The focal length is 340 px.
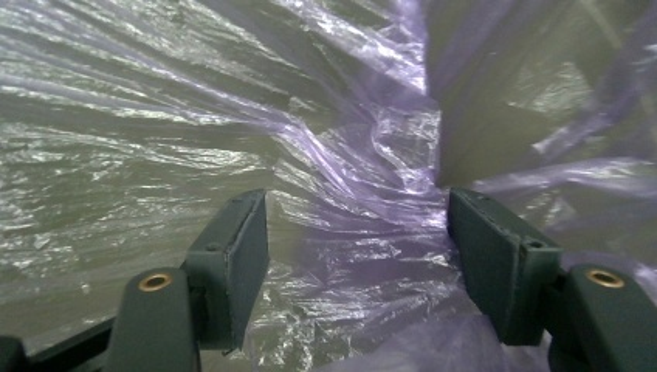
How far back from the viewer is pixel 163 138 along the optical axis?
0.17 m

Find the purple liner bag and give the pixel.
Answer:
(371, 192)

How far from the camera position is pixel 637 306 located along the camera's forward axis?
55 millimetres

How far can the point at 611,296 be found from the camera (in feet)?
0.19

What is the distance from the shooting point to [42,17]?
0.17 meters
